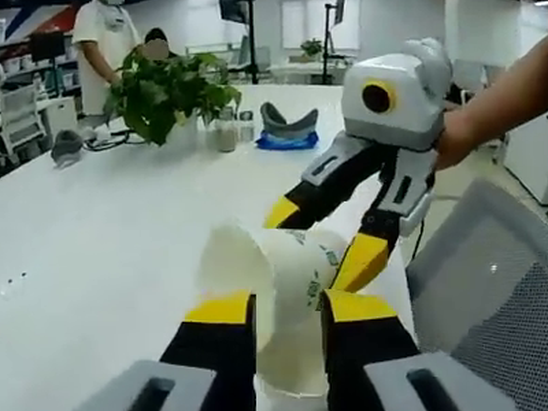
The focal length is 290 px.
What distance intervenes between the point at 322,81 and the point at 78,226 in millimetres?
3185

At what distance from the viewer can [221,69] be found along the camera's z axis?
0.714 meters

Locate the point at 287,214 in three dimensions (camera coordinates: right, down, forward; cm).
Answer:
(1.0, 0.7, 21.7)

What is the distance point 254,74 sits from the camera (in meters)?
2.179

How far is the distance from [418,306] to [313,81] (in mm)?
3658

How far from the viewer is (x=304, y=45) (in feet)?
13.170

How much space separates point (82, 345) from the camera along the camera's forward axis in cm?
28.0

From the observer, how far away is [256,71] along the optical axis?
7.130 feet

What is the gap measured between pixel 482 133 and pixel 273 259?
24.8 centimetres

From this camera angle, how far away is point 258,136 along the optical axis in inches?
36.67

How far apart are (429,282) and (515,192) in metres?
2.418

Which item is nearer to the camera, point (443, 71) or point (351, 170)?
point (443, 71)

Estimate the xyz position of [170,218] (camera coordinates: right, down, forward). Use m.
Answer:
(-0.200, 0.030, 0.540)

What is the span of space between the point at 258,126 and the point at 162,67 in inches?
17.14

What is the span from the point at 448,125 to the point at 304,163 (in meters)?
0.517

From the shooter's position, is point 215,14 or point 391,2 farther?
point 215,14

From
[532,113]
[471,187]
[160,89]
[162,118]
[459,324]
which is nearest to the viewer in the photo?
[532,113]

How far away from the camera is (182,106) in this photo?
0.715 m

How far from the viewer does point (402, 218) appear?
0.573ft

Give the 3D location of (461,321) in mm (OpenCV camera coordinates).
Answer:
(226, 155, 286)

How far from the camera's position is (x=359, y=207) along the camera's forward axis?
0.549 m

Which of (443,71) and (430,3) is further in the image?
(430,3)

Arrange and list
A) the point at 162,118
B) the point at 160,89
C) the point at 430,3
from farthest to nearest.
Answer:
the point at 430,3 → the point at 162,118 → the point at 160,89
